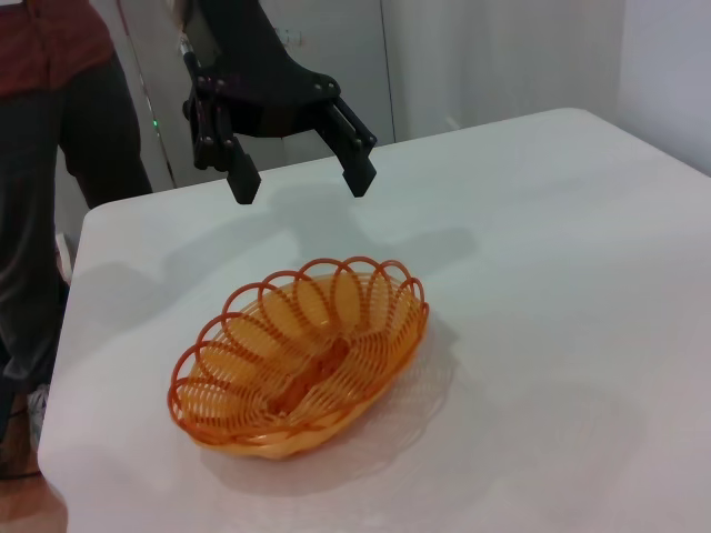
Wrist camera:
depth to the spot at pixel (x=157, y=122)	1845 millimetres
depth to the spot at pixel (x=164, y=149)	1888 millimetres
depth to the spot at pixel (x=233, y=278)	600 millimetres
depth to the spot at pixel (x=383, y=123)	2079 millimetres
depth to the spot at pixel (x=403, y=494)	387 millimetres
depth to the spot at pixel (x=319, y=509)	384 millimetres
